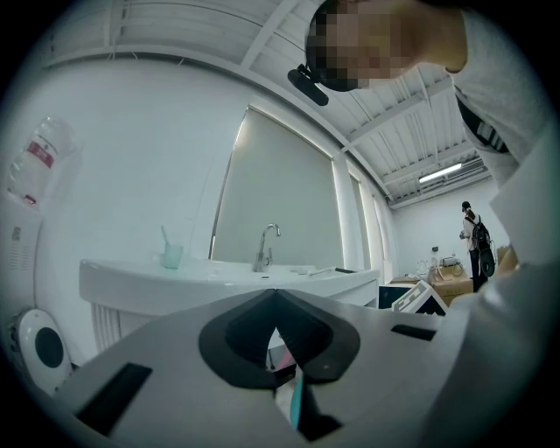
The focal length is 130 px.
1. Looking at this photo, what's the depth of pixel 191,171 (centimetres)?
63.9 centimetres
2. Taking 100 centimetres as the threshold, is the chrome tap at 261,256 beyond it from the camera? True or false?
False
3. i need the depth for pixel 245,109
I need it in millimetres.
998 millimetres
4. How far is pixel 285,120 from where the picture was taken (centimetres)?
146.1 centimetres
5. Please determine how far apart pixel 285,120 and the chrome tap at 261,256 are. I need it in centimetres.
171.8 centimetres
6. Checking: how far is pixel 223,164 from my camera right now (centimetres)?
76.4 centimetres
